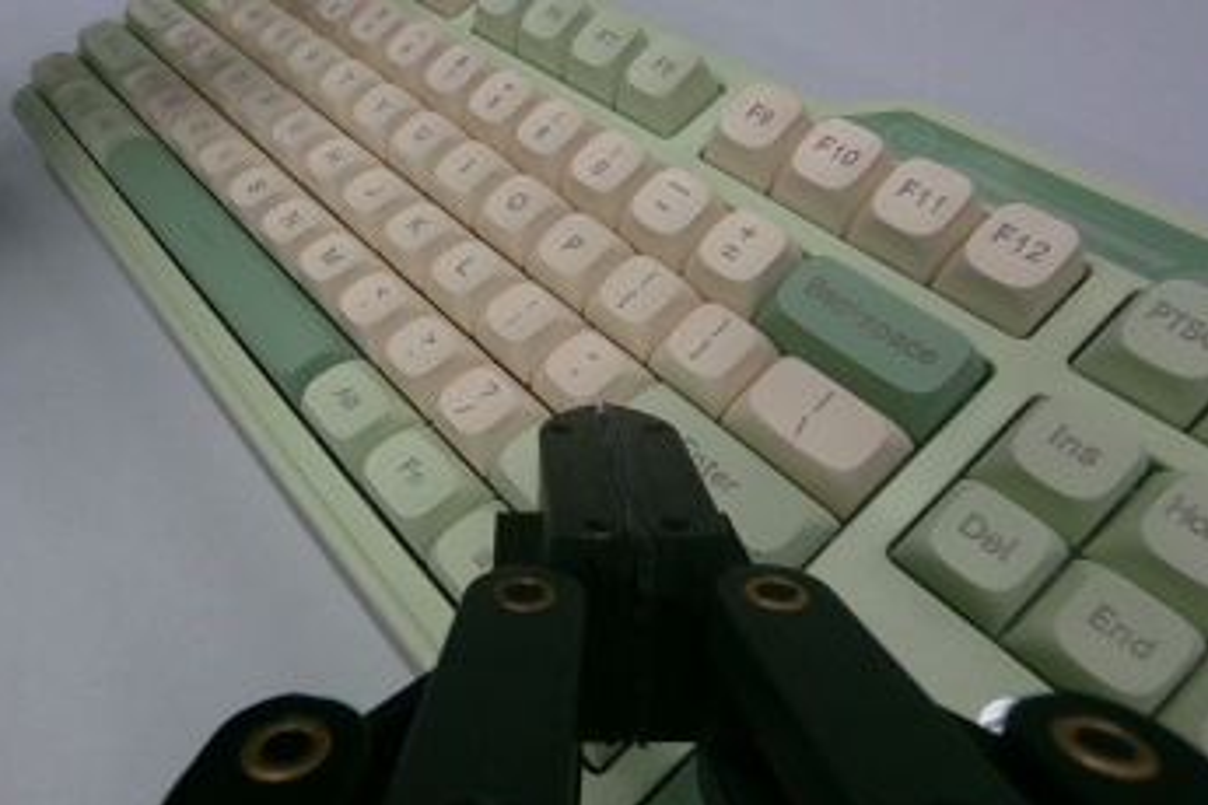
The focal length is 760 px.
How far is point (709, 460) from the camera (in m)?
0.129
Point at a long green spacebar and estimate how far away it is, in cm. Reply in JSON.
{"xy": [295, 344], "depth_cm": 16.4}
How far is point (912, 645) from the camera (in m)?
0.112
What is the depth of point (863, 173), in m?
0.144
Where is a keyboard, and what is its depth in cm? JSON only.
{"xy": [470, 218], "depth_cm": 17.5}
